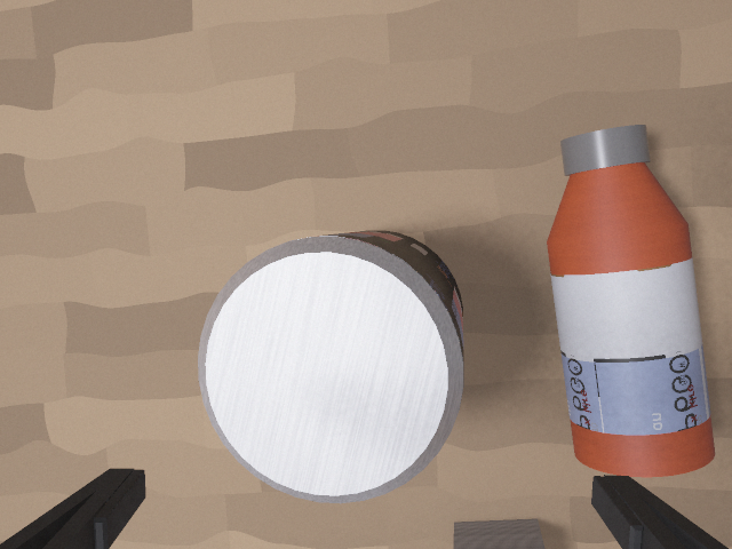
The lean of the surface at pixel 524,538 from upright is 0°.
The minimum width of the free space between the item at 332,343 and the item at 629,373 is 3.5 cm.
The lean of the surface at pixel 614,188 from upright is 63°.
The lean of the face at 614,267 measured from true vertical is 74°.
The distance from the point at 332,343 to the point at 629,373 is 11.1 cm.
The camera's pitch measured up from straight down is 10°.
